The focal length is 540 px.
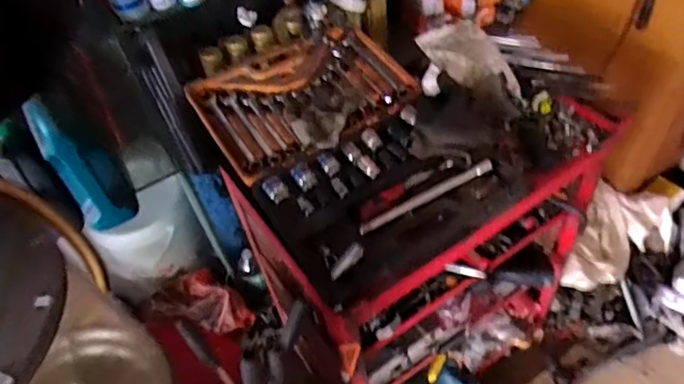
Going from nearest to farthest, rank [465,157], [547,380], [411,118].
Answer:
1. [465,157]
2. [411,118]
3. [547,380]

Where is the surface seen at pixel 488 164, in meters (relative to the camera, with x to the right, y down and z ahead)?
(0.251, -0.047, 0.906)

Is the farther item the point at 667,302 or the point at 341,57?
the point at 667,302

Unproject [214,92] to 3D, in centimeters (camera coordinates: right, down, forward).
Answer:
(-26.2, -20.5, 113.9)

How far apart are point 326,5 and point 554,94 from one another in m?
0.533

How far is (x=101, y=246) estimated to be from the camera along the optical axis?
160.3 centimetres

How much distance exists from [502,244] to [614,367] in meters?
0.717

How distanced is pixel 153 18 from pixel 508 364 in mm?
1282

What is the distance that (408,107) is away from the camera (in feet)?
3.336

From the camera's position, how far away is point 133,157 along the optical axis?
138.3 centimetres

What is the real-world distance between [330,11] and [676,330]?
4.402 feet

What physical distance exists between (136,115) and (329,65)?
20.37 inches

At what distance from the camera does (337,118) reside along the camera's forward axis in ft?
3.331

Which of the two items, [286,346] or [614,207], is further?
[614,207]

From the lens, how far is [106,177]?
1.205 m

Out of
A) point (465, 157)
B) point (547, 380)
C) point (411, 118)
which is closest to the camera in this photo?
point (465, 157)

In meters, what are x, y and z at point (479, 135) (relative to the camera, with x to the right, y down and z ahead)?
(0.241, -0.097, 0.927)

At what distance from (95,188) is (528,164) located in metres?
0.895

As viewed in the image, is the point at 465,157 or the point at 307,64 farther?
the point at 307,64

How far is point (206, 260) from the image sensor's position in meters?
1.791

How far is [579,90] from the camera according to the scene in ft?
3.549

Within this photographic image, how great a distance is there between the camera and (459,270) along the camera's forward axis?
1039 millimetres

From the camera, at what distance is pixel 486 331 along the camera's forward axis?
55.43 inches
